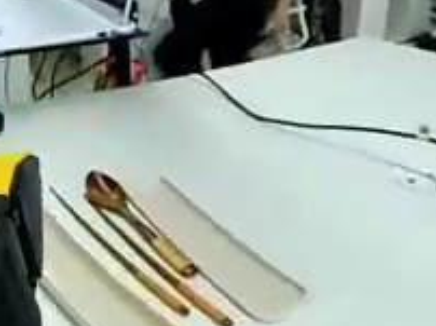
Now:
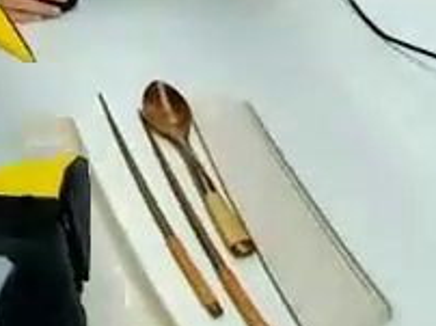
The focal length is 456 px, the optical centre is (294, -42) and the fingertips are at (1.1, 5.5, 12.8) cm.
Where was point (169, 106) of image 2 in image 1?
[108, 188]
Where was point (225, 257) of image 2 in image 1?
[178, 278]
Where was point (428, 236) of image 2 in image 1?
[321, 244]
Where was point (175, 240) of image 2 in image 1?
[138, 271]
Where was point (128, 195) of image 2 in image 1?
[93, 245]
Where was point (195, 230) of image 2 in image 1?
[150, 264]
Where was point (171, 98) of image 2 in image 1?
[108, 182]
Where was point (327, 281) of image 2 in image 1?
[256, 282]
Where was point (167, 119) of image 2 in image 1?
[109, 197]
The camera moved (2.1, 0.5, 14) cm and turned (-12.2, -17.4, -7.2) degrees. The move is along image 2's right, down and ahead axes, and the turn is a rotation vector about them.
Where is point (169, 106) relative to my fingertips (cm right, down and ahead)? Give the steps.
In image 1: (108, 188)
Lens distortion: too large to triangulate
Depth ≈ 35.1 cm
Right of the camera ≈ -10.3 cm
Down from the camera ≈ 12.3 cm
Offset = (right, down, depth) - fingertips = (-10.3, 12.3, 35.1) - (1.1, 5.5, 12.8) = (-11.4, 6.8, 22.3) cm
Is that point where the fingertips would close? no
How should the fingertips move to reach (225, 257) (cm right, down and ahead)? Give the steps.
In image 1: (178, 278)
Lens distortion: too large to triangulate
Depth ≈ 23.5 cm
Right of the camera ≈ -4.2 cm
Down from the camera ≈ 18.6 cm
Offset = (right, down, depth) - fingertips = (-4.2, 18.6, 23.5) - (1.1, 5.5, 12.8) = (-5.3, 13.1, 10.7) cm
Is that point where the fingertips would close? no
